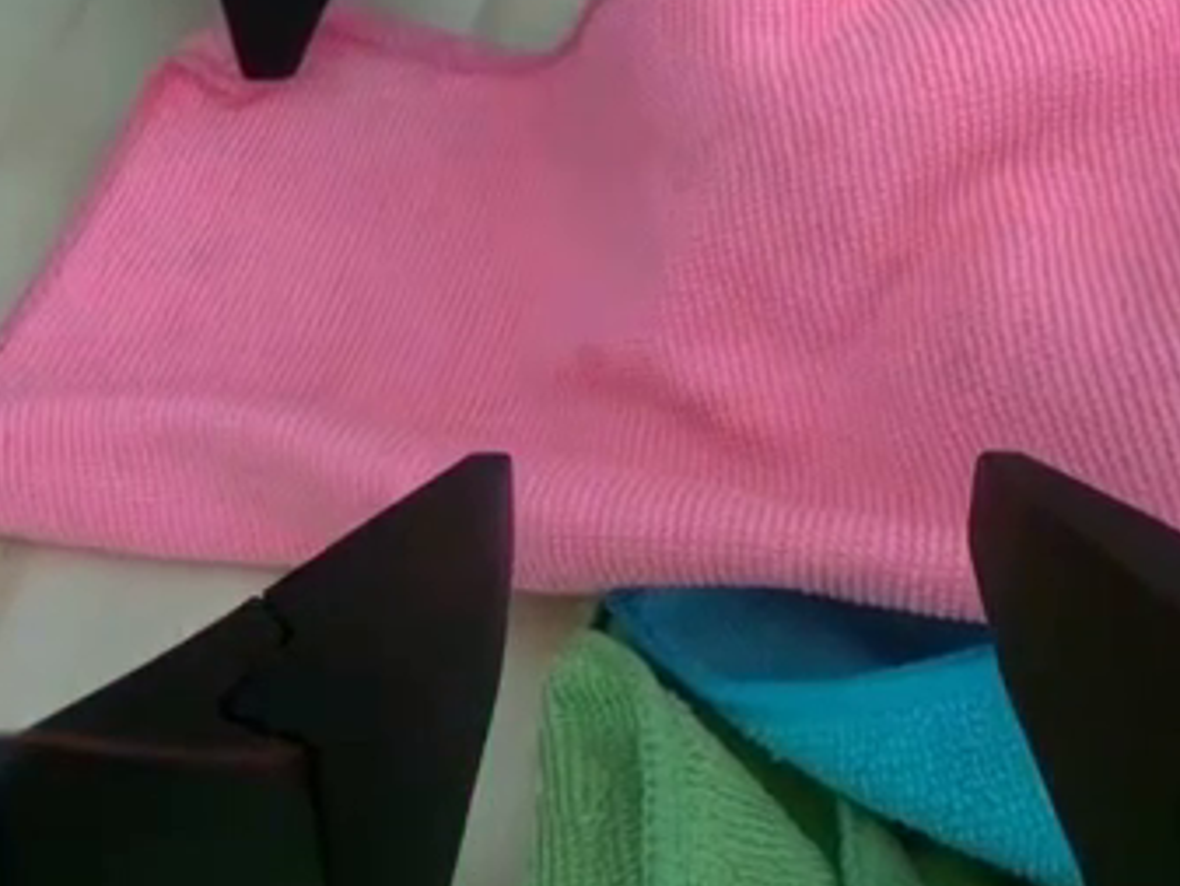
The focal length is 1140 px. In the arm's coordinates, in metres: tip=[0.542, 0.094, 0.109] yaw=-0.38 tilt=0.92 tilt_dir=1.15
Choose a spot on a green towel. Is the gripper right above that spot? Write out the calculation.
Green towel: pixel (698, 835)
Going straight down, the gripper lands at: (689, 693)
Gap right in the picture ≈ 0.001 m
Gap up in the picture ≈ -0.021 m
Picture right, in the arm's axes = (cos(yaw), sin(yaw)) = (cos(-0.38), sin(-0.38)) = (0.929, -0.371)
Picture up, in the arm's axes = (-sin(yaw), cos(yaw)) = (0.371, 0.929)
Move = gap right × picture right + gap up × picture up = 0.001 × (0.929, -0.371) + (-0.021) × (0.371, 0.929) = (-0.007, -0.020) m
Goal = tip + move = (0.542, 0.094) + (-0.007, -0.020) = (0.535, 0.074) m
Distance to move = √((-0.007)² + (-0.020)²) = 0.021 m
Lined up (within 0.02 m)? 0.021 ≥ 0.02, so no
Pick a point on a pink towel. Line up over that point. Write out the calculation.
Pink towel: pixel (1101, 183)
Going straight down, the gripper lands at: (689, 693)
Gap right in the picture ≈ 0.064 m
Gap up in the picture ≈ 0.071 m
Picture right, in the arm's axes = (cos(yaw), sin(yaw)) = (cos(-0.38), sin(-0.38)) = (0.929, -0.371)
Picture up, in the arm's axes = (-sin(yaw), cos(yaw)) = (0.371, 0.929)
Move = gap right × picture right + gap up × picture up = 0.064 × (0.929, -0.371) + 0.071 × (0.371, 0.929) = (0.086, 0.042) m
Goal = tip + move = (0.542, 0.094) + (0.086, 0.042) = (0.628, 0.136) m
Distance to move = √(0.086² + 0.042²) = 0.096 m
Already lined up (within 0.02 m)? 0.096 ≥ 0.02, so no
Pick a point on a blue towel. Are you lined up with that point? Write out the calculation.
Blue towel: pixel (852, 684)
Going straight down, the gripper lands at: (689, 693)
Gap right in the picture ≈ 0.025 m
Gap up in the picture ≈ 0.000 m
Picture right, in the arm's axes = (cos(yaw), sin(yaw)) = (cos(-0.38), sin(-0.38)) = (0.929, -0.371)
Picture up, in the arm's axes = (-sin(yaw), cos(yaw)) = (0.371, 0.929)
Move = gap right × picture right + gap up × picture up = 0.025 × (0.929, -0.371) + 0.000 × (0.371, 0.929) = (0.023, -0.009) m
Goal = tip + move = (0.542, 0.094) + (0.023, -0.009) = (0.565, 0.085) m
Distance to move = √(0.023² + (-0.009)²) = 0.025 m
Lined up (within 0.02 m)? 0.025 ≥ 0.02, so no
